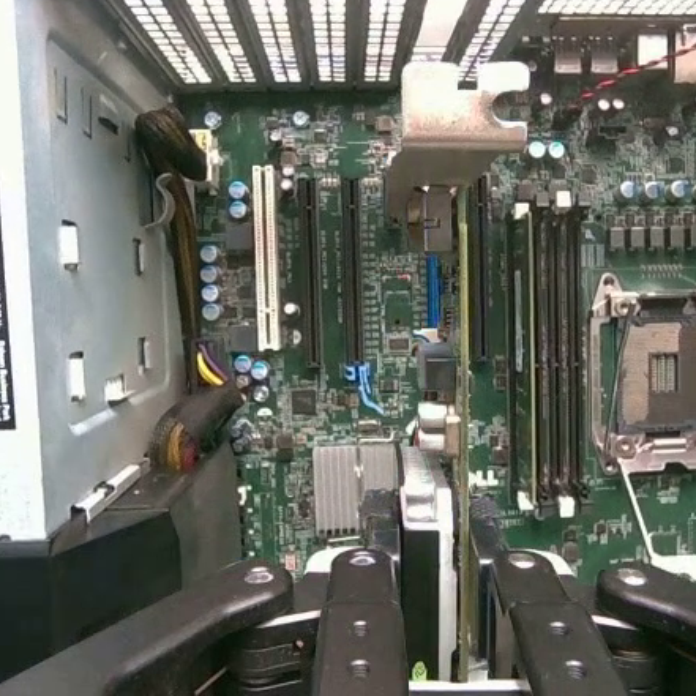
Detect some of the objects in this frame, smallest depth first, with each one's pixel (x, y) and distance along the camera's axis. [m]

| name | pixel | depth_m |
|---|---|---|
| black cable bundle | [163, 136] | 0.229 |
| black cable bundle | [179, 437] | 0.233 |
| white expansion slot | [264, 180] | 0.286 |
| black RAM slot | [306, 188] | 0.292 |
| black RAM slot | [351, 218] | 0.296 |
| black RAM slot | [513, 234] | 0.301 |
| black RAM slot | [478, 228] | 0.302 |
| black RAM slot | [543, 262] | 0.308 |
| black RAM slot | [568, 321] | 0.311 |
| black RAM slot | [557, 453] | 0.313 |

